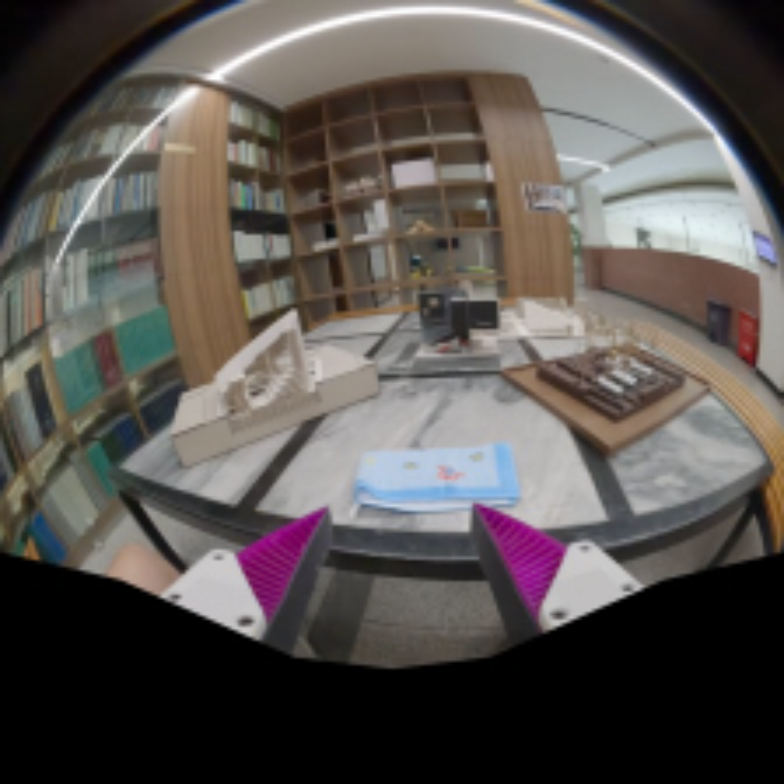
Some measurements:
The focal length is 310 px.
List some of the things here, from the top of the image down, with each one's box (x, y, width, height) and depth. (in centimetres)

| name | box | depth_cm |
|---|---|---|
| white architectural model | [518, 298, 63, 38] | 125.1 |
| white architectural model | [172, 312, 206, 154] | 70.9 |
| blue folded cloth | [354, 444, 168, 67] | 45.0 |

